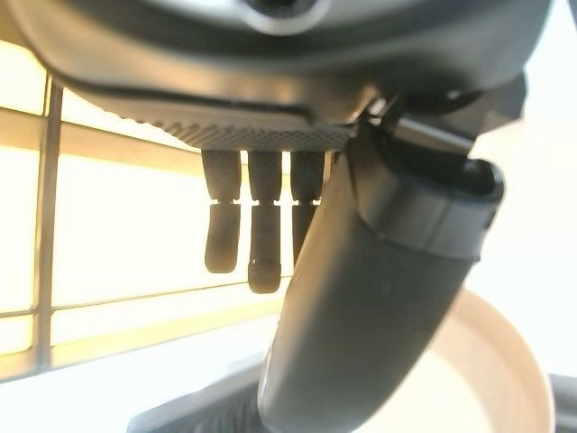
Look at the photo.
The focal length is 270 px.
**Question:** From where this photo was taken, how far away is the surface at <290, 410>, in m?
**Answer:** 0.095 m

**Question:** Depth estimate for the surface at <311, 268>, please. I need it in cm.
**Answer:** 7.3 cm

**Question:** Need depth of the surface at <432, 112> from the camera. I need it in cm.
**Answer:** 5.3 cm

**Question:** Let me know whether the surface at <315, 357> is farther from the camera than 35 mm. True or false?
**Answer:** true

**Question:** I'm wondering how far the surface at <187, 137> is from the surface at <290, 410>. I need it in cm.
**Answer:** 9.4 cm

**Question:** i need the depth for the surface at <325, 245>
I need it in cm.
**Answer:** 6.8 cm

